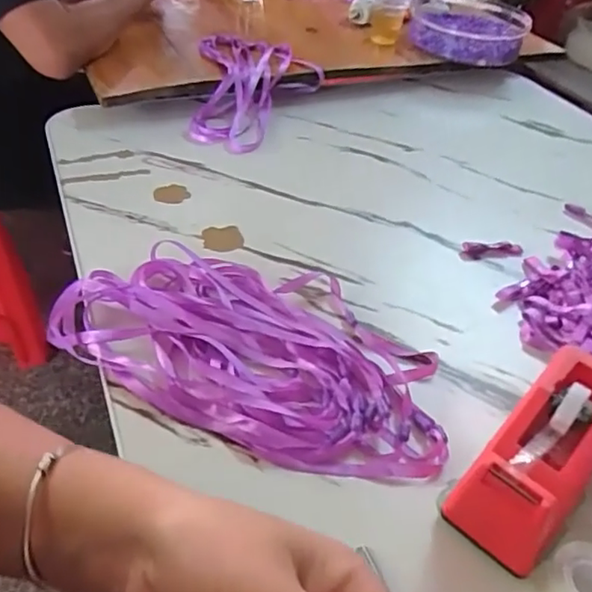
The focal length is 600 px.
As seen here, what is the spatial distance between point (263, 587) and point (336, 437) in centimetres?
25.4

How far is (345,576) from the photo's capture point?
21.3 centimetres

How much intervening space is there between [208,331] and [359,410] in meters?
0.140

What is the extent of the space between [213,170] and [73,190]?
0.170 m

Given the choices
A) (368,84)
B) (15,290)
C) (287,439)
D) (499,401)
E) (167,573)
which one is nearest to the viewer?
(167,573)

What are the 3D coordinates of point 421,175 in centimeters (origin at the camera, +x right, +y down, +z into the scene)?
(16.2, -15.7, 77.3)

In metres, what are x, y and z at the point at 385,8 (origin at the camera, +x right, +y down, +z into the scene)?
(0.163, -0.527, 1.070)

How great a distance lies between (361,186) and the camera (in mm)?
762

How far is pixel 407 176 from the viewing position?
77.3 centimetres

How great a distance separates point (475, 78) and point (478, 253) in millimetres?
534

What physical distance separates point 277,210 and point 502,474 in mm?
400

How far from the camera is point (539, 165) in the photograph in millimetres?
928

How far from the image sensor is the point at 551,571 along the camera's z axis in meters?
0.387

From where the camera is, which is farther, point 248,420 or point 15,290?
point 15,290

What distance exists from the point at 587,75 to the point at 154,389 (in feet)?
7.105

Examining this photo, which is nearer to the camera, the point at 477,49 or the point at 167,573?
the point at 167,573

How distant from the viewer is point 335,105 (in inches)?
36.14

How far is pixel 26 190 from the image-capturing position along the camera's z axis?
3.485ft

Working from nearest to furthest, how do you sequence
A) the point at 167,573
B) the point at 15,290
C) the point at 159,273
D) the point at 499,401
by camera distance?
1. the point at 167,573
2. the point at 499,401
3. the point at 159,273
4. the point at 15,290

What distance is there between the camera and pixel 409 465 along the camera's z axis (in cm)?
43.4

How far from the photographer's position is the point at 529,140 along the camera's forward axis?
93.0cm

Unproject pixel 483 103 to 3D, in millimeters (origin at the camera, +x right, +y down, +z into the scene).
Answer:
(304, -314, 966)

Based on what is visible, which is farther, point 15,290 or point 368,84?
point 15,290
